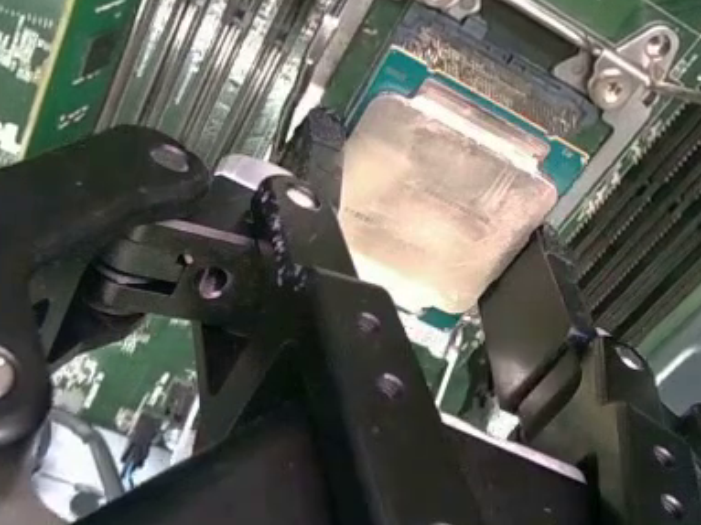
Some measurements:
What depth would a depth sensor at the camera report for the cpu seen at <447, 182>? Answer: 14.0 cm from the camera.
Camera-to-point at <59, 326> range? Answer: 9.4 cm.
Relative to the camera, is the point at <445, 518> farther off than the point at <696, 96>? Yes or no? Answer: No.
What's the distance between the cpu seen at <447, 182> and the point at <445, 518>? Answer: 8.4 cm or so.
Say which is more distant from the camera: the point at <421, 11> or the point at <560, 471>. Answer: Farther: the point at <421, 11>
At what distance from the camera does the point at <129, 505> appear? Answer: About 6.2 cm from the camera.
